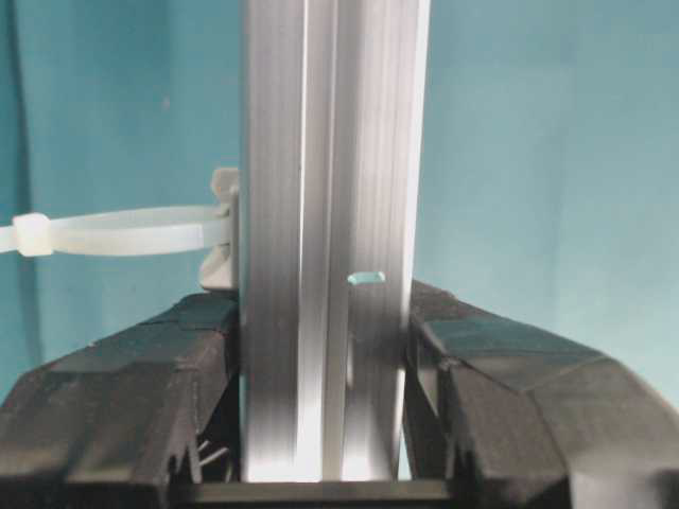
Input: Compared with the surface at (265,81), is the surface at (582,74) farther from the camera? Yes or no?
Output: Yes.
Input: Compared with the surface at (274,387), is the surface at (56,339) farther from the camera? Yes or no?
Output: Yes.
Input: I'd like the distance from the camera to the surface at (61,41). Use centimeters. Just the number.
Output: 41
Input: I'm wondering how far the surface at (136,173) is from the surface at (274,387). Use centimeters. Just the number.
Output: 34
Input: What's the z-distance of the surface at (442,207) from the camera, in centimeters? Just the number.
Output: 43
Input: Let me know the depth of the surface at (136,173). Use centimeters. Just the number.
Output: 43
